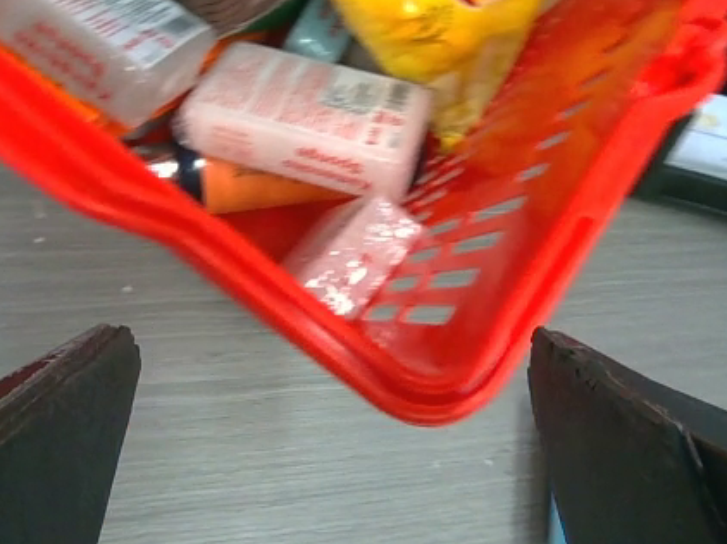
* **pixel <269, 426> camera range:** 38.7 cm
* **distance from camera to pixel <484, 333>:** 17.6 cm
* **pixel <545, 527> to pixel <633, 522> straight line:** 35.0 cm
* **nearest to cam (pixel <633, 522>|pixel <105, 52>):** pixel <633, 522>
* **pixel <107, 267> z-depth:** 37.8 cm
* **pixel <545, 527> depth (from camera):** 42.0 cm
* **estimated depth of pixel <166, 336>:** 38.0 cm
